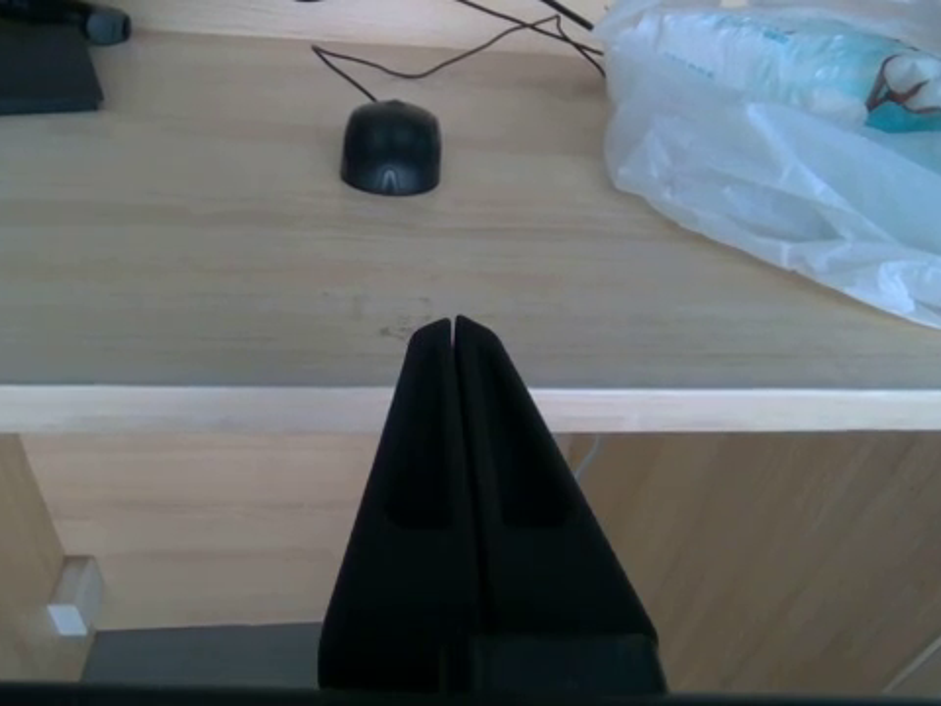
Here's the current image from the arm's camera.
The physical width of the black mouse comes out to 2.0 in.
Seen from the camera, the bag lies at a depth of 10.4 in.
